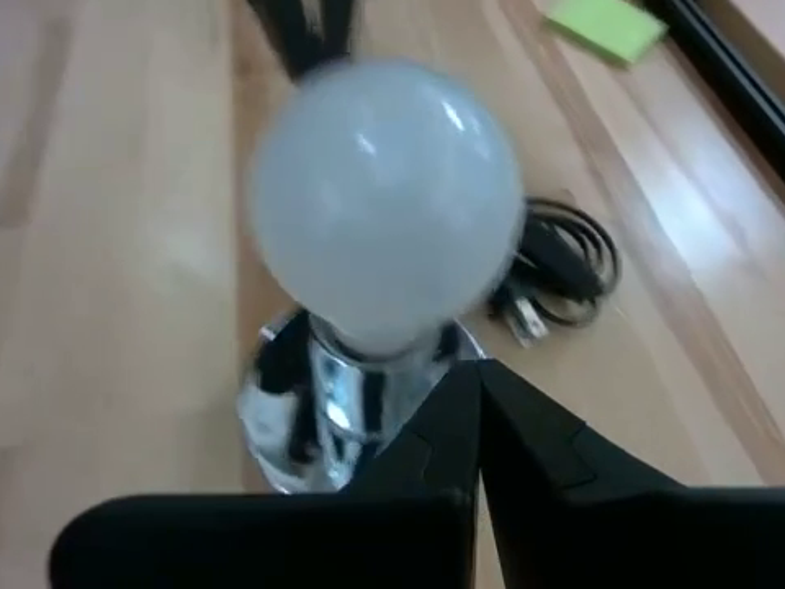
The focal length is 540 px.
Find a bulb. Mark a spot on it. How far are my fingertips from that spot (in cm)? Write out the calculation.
Where the fingertips would meet: at (492, 385), depth ≈ 10.9 cm
Bulb: at (388, 197), depth ≈ 11.3 cm
Forward = object depth - fingertip depth = 11.3 - 10.9 = 0.4 cm
Right of the fingertips ≈ -2.2 cm
Down from the fingertips ≈ -3.9 cm
Distance = √(forward² + right² + down²) = √(0.4² + (-2.2)² + (-3.9)²) = 4.5 cm
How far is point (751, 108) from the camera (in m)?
0.357
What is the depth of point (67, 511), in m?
0.185
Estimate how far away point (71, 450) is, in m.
0.196
